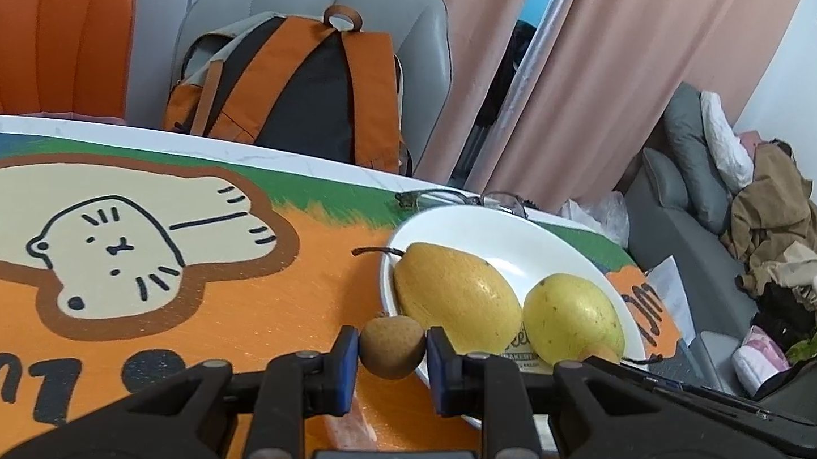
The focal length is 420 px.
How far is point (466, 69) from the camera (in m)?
1.427
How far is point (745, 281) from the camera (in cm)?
126.0
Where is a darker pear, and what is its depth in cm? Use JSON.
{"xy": [457, 295], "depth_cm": 22.9}
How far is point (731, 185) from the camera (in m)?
1.485
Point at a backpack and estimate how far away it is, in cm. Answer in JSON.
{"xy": [307, 97], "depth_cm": 56.6}
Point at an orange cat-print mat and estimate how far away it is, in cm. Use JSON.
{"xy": [114, 255], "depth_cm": 23.6}
